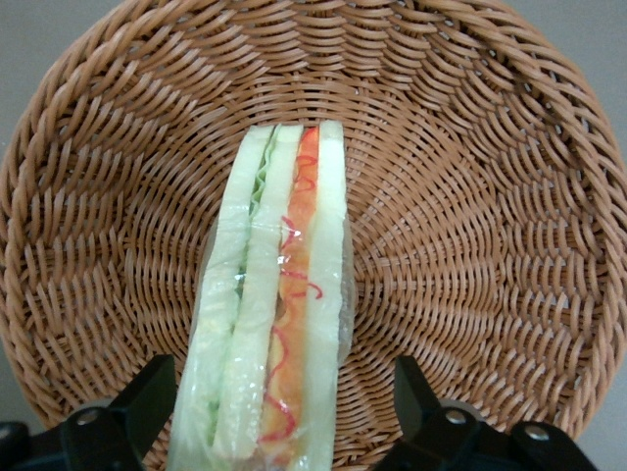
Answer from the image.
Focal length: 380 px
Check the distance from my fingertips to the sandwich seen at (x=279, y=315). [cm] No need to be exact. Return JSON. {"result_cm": 5}
